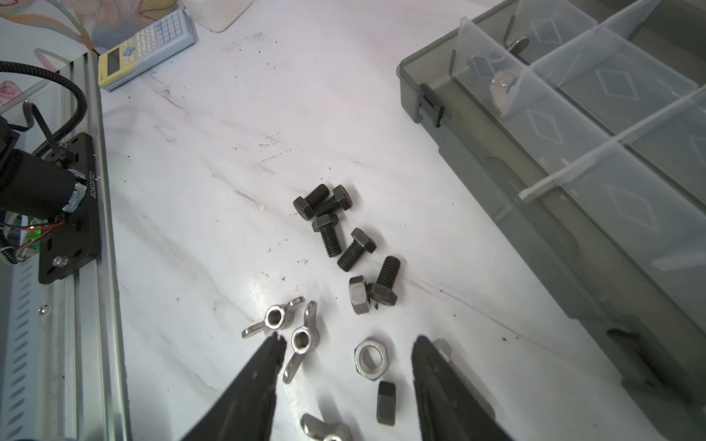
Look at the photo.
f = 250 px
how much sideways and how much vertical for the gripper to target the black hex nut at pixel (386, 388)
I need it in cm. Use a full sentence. The planar move that aligns the end effector with the black hex nut at pixel (386, 388) is 3.0cm to the right and 9.2cm down.
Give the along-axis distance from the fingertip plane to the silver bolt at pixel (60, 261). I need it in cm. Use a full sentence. Moving straight along its axis, the tool tip reaches the level of the silver bolt at pixel (60, 261) after 16.1cm.
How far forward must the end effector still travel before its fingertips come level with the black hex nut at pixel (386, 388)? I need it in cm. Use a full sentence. In the pointing direction, the distance still to close between the jaws and the black hex nut at pixel (386, 388) is 3.7cm.
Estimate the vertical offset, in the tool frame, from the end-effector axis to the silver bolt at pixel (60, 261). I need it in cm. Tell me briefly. It's 8.6cm down in the gripper's frame.
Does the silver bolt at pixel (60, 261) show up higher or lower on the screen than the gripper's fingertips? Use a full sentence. The silver bolt at pixel (60, 261) is higher in the frame.
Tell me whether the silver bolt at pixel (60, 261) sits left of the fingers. yes
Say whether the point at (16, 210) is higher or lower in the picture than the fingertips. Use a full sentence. In the picture, the point at (16, 210) appears higher than the fingertips.
